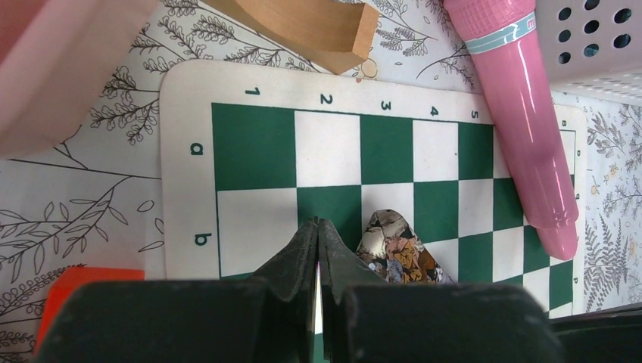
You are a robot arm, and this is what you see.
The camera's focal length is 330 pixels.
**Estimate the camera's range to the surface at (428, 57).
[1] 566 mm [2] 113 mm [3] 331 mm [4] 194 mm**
4

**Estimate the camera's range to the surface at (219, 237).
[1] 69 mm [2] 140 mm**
2

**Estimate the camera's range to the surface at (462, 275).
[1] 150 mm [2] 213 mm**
2

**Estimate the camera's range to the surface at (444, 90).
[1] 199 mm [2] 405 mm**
1

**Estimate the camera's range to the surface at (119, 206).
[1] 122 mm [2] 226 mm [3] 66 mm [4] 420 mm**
1

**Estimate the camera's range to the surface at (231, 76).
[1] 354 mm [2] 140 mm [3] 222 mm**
2

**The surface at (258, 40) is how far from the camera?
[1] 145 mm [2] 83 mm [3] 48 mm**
1

